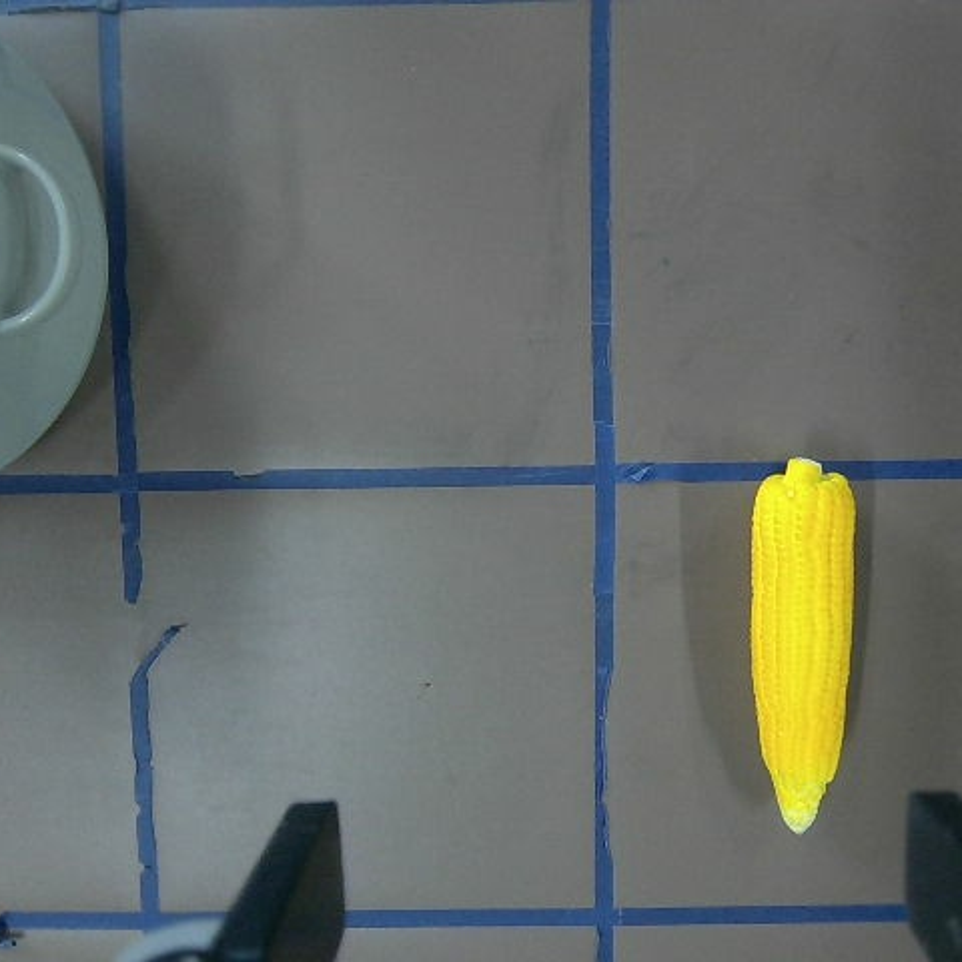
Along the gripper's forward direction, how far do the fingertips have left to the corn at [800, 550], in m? 0.273 m
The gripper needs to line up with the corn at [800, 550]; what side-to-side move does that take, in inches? 4.0 in to the right
